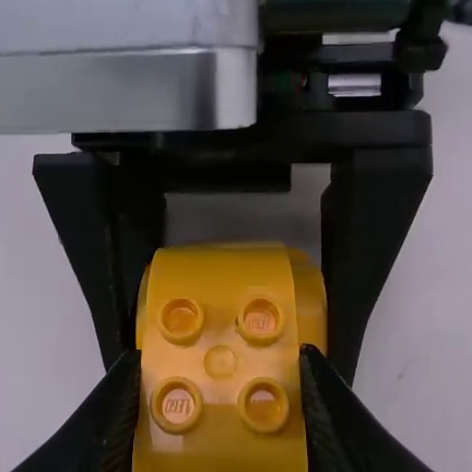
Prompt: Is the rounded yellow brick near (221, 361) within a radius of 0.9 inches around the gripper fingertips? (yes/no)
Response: yes

